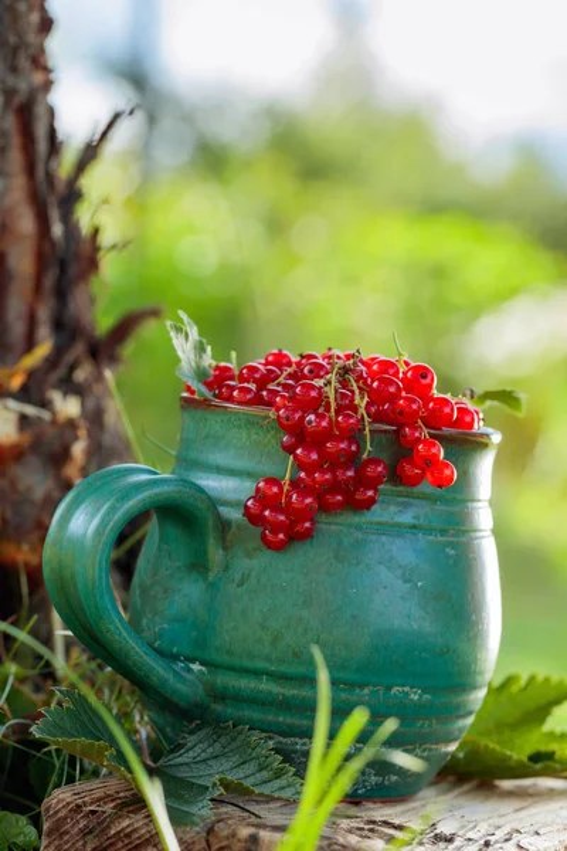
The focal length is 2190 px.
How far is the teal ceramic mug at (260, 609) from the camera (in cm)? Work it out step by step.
Opposite edges: (48, 594), (502, 594)
Real size ≈ 14.0 cm
Size in the image = 502 - 48 = 454 px
Distance from the camera = focal length * real size / size in the image = 2190 * 14.0 / 454 = 67.5 cm
